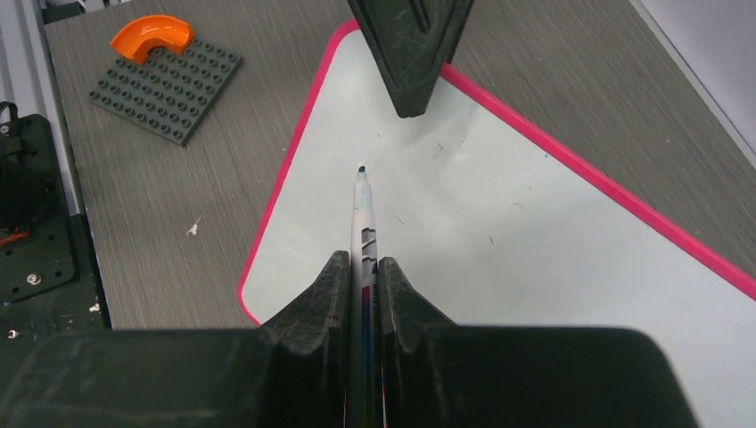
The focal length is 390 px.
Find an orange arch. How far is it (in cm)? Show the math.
Pixel: (151, 31)
Endpoints: (113, 48), (191, 27)
Apparent size = √((191 − 113)² + (48 − 27)²) = 81 px
True size ≈ 8.9 cm
Distance from the camera = focal length × true size ÷ apparent size = 390 × 8.9 ÷ 81 = 42.9 cm
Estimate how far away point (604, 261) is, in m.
0.188
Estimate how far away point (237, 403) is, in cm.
3.3
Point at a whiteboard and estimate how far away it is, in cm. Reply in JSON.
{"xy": [526, 244], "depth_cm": 20.2}
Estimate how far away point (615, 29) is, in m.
0.486
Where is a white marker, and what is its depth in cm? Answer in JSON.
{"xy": [360, 383], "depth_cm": 9.7}
